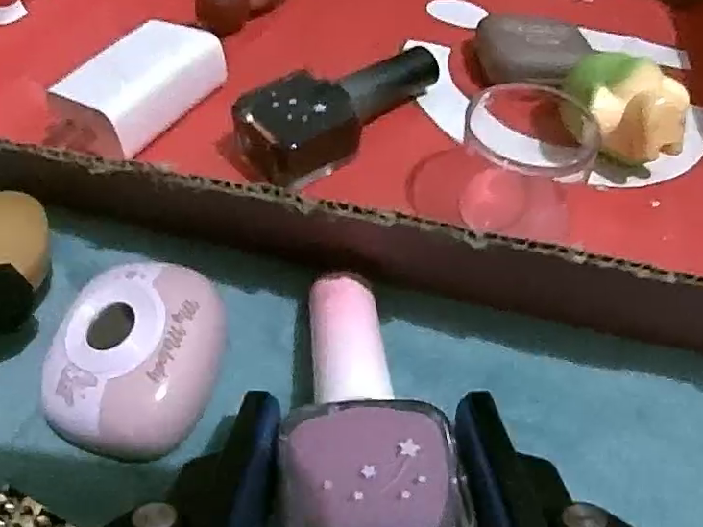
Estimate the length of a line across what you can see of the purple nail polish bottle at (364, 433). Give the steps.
Actual size ≈ 3.2 cm
Opposite edges: (280, 437), (450, 429)
Size in the image = √((450 - 280)² + (437 - 429)²) = 170 px
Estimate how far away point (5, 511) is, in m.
0.097
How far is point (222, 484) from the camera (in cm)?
8.7
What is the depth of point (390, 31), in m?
0.260
